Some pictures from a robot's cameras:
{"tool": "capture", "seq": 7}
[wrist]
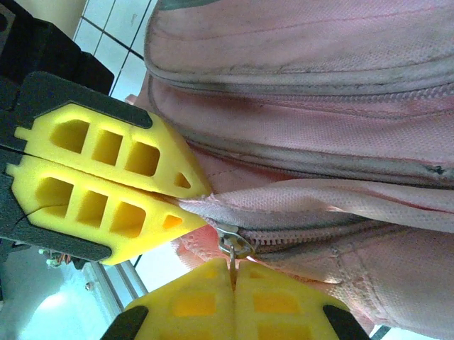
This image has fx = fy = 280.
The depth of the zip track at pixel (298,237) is 0.08 meters.
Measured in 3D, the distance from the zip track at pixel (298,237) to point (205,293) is 0.03 meters.
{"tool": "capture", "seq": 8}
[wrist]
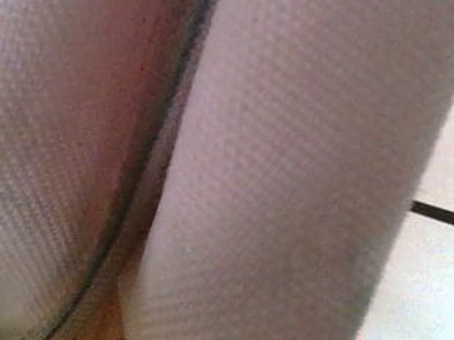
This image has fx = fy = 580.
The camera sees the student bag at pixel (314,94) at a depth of 0.05 meters.
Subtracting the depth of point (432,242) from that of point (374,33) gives -0.13 meters.
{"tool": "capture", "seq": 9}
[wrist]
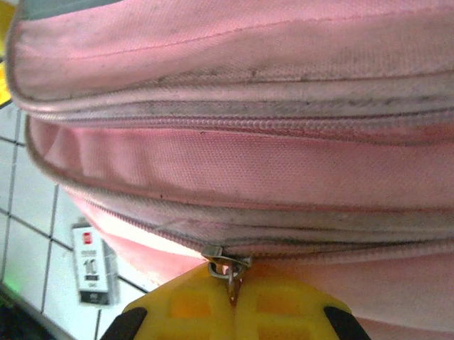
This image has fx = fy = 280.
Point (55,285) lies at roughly 0.33 meters from the camera.
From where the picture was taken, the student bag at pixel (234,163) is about 0.08 meters away.
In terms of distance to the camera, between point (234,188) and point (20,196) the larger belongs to point (20,196).
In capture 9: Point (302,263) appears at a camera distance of 0.08 meters.
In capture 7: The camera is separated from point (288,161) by 0.10 meters.
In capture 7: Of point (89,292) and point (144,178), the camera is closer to point (144,178).
